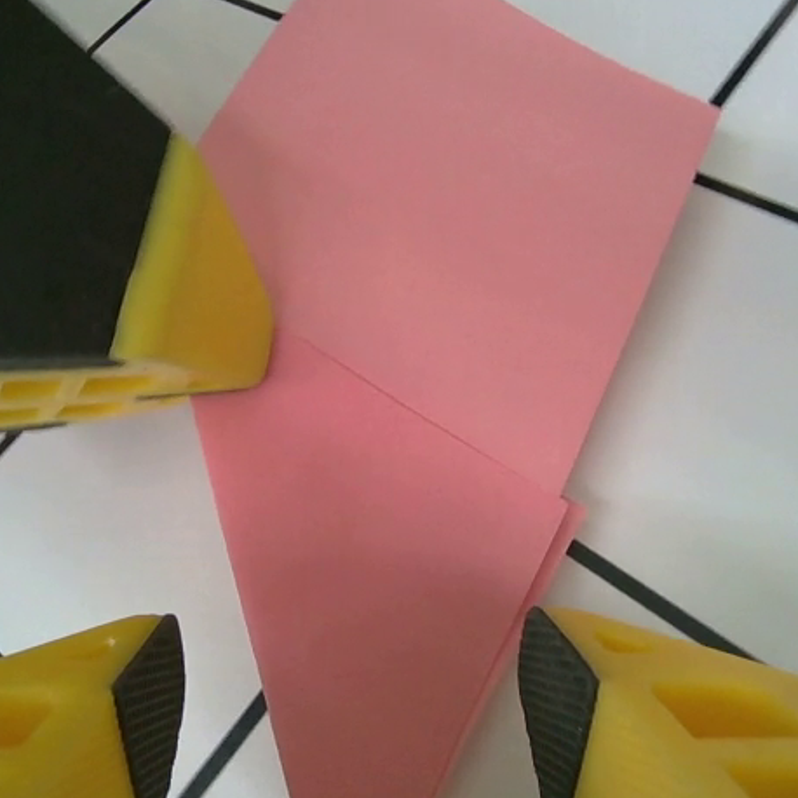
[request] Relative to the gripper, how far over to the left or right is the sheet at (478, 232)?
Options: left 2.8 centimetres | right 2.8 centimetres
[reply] right 2.8 centimetres
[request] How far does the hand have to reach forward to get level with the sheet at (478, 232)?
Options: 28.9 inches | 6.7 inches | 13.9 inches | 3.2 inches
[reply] 3.2 inches
